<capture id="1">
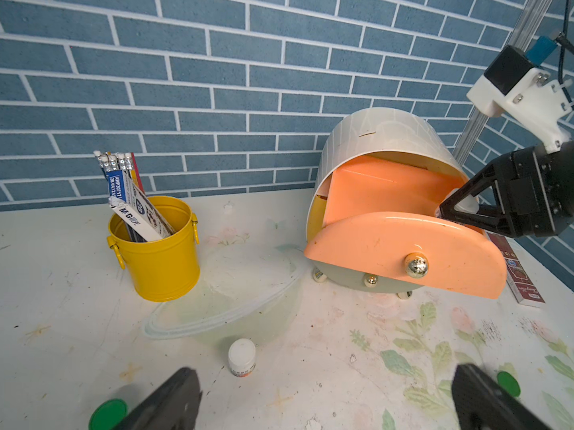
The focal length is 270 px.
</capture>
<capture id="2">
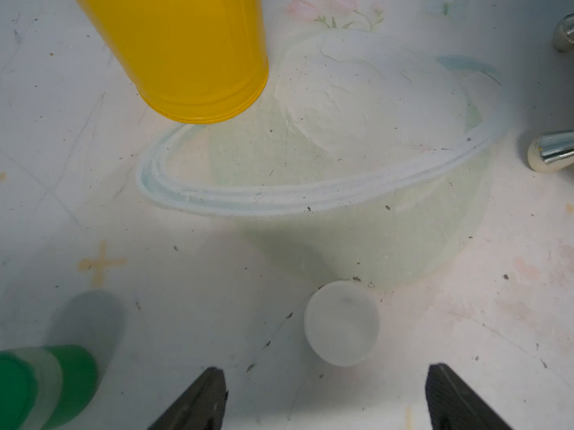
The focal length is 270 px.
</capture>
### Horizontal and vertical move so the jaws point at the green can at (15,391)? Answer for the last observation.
left by 0.115 m; down by 0.010 m

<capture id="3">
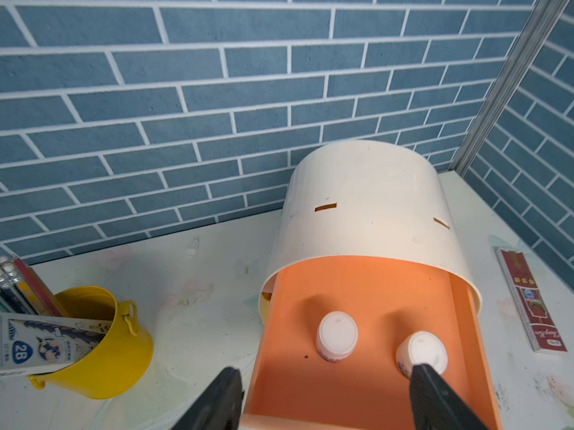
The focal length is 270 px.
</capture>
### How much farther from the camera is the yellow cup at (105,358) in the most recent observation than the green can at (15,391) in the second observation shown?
0.198 m

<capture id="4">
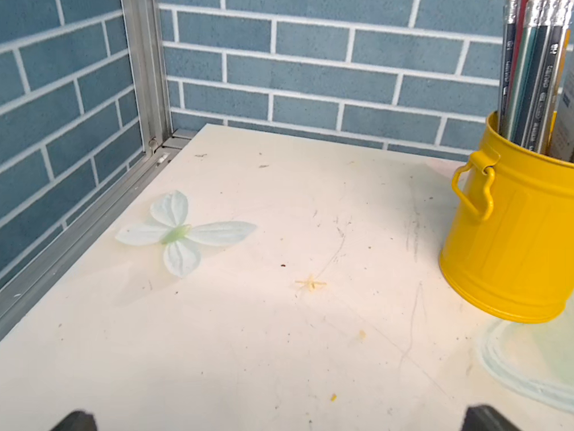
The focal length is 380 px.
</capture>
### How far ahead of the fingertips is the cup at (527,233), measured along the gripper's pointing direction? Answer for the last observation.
0.139 m

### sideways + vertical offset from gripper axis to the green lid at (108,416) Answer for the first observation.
left by 0.218 m; down by 0.199 m

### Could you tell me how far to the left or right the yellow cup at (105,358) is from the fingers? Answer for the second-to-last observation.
left by 0.245 m

